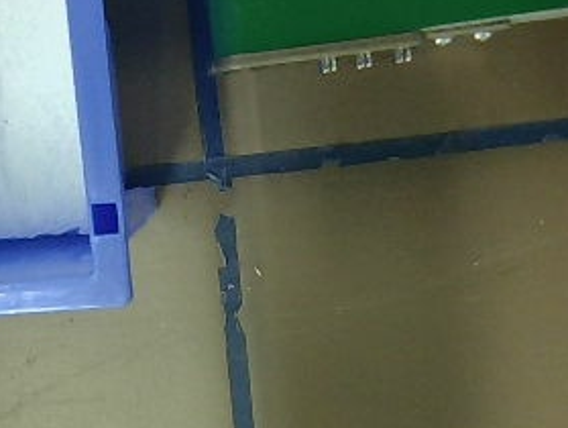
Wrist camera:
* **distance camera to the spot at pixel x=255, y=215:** 45 cm
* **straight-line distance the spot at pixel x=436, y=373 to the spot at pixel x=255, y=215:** 12 cm
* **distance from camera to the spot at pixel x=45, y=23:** 40 cm
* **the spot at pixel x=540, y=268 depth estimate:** 46 cm
